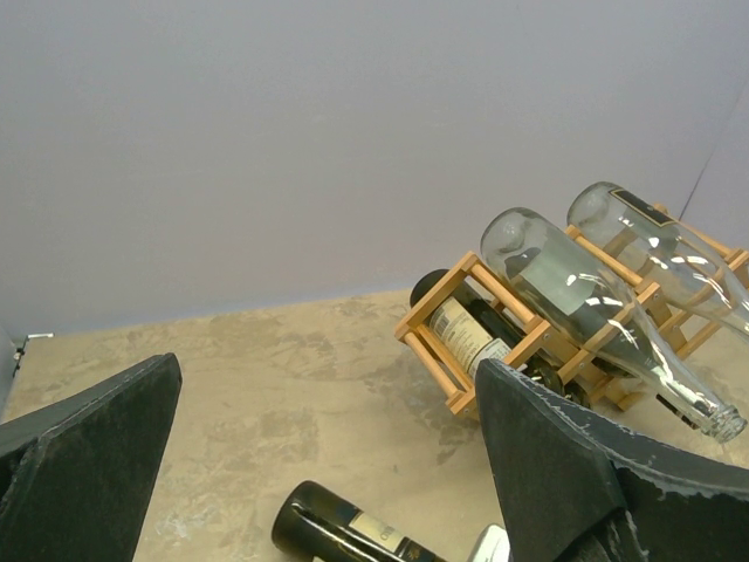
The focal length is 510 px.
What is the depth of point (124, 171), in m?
0.66
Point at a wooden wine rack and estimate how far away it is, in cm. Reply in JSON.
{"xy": [543, 338], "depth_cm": 47.0}
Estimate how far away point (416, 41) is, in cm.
65.4
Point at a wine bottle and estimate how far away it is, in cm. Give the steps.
Location: (653, 245)
Opposite edges: (683, 308), (721, 259)
Span in pixels = √((721 - 683)² + (308 - 259)²) = 62 px
True span ≈ 6.5 cm
Depth = focal length × true span / span in pixels = 510 × 6.5 / 62 = 53.5 cm
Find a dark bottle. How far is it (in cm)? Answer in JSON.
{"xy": [325, 532], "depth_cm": 47.0}
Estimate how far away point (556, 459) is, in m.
0.09
